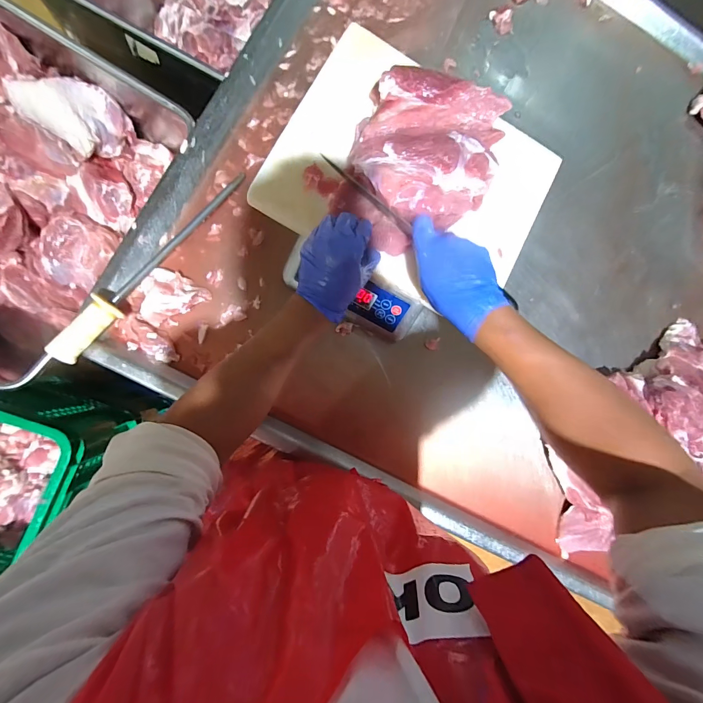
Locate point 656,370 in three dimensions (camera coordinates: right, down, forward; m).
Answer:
(0.570, 0.036, 0.635)

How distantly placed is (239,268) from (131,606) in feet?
1.57

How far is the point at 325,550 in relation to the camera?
249 mm

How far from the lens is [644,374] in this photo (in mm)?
644

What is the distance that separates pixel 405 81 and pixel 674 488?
50.3 cm

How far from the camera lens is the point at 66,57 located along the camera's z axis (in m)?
0.80

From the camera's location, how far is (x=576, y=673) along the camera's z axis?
0.15 metres

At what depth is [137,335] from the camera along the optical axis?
540 millimetres

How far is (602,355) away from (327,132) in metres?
0.64

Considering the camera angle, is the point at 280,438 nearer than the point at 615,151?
Yes

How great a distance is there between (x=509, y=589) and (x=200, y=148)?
69.0cm

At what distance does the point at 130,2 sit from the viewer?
3.361ft

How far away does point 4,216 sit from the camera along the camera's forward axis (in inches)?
30.32

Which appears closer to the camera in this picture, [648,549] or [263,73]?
[648,549]

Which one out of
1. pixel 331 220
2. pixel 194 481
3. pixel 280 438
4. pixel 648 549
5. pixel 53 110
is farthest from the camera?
pixel 53 110

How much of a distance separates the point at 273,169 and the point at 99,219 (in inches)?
27.31

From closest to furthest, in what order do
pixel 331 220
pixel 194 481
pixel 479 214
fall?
pixel 194 481 < pixel 331 220 < pixel 479 214

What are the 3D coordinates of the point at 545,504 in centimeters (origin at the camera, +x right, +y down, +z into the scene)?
(36.6, 28.9, 64.1)

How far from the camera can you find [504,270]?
48.9cm

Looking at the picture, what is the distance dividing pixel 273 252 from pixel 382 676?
547mm

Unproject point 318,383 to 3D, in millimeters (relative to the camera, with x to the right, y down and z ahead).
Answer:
(-57, 55, 585)

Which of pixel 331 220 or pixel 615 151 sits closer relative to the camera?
pixel 331 220

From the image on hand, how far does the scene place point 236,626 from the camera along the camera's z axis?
7.23 inches
